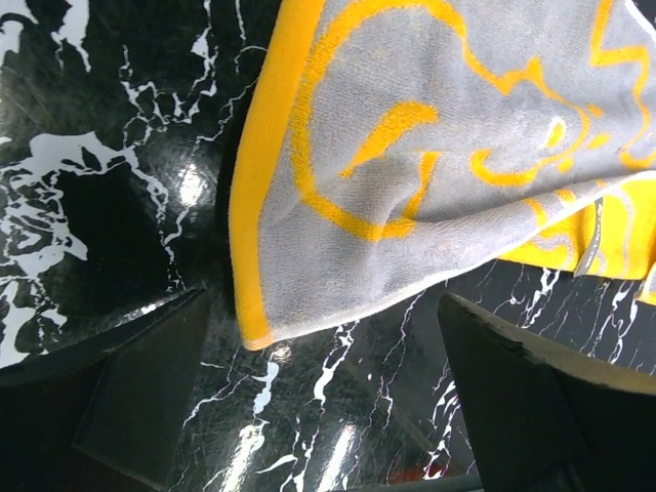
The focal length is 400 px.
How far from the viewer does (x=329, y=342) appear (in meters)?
0.205

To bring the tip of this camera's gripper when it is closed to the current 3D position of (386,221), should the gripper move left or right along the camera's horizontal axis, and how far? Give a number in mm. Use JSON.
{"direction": "right", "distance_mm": 29}

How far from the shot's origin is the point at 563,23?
20.9cm

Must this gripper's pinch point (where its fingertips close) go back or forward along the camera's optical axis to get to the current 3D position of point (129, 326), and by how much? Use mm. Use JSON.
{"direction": "back", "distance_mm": 46}

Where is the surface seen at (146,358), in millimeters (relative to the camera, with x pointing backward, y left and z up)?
(-96, 44, -26)

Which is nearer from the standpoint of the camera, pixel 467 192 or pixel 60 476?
pixel 60 476

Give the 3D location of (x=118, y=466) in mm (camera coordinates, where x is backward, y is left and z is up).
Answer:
(-85, 45, -47)

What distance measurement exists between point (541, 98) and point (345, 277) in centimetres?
14.5

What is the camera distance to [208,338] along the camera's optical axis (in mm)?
171

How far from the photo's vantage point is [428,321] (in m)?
0.238

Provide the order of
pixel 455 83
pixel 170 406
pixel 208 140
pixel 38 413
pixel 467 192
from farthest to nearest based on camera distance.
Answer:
pixel 467 192, pixel 455 83, pixel 208 140, pixel 170 406, pixel 38 413

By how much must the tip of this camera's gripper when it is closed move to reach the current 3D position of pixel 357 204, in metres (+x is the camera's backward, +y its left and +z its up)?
(-0.026, -0.014, 0.039)

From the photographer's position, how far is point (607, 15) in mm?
222

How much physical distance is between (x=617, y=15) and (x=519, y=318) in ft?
0.639

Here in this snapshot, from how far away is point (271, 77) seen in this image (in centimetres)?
13.9

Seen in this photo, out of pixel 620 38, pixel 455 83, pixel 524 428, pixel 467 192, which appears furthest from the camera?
pixel 620 38

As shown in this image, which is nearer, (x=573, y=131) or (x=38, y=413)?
(x=38, y=413)

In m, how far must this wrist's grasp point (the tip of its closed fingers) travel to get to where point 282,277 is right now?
0.026

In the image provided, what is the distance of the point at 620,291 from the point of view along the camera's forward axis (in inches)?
14.01

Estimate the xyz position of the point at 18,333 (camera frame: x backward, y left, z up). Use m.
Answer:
(-0.135, 0.106, -0.029)

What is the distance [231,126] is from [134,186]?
0.132ft

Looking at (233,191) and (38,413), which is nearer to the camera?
(38,413)

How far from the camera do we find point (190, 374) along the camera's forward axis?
0.420 ft

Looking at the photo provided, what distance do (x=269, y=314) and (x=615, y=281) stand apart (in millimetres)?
328

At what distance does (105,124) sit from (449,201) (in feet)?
0.516

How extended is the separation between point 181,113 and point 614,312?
1.314 feet

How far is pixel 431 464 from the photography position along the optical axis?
0.292m
